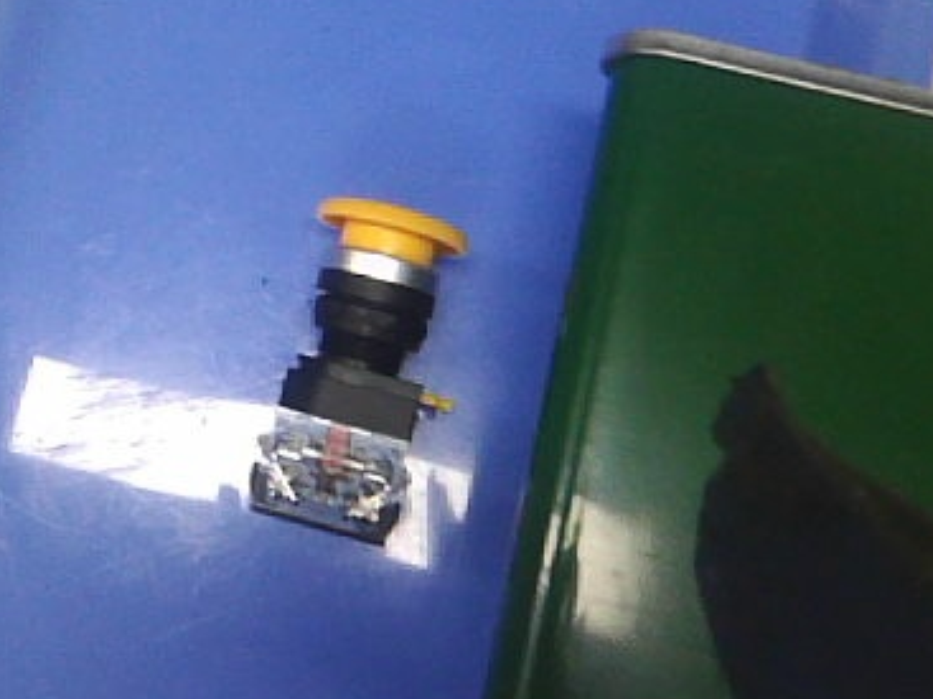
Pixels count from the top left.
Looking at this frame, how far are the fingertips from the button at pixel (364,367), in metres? around 0.175 m
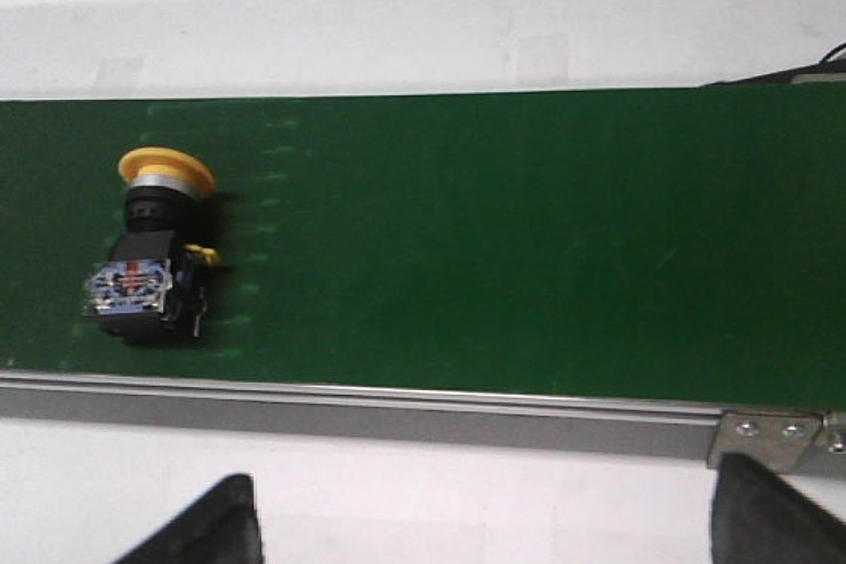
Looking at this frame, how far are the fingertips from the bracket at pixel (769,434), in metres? around 0.182 m
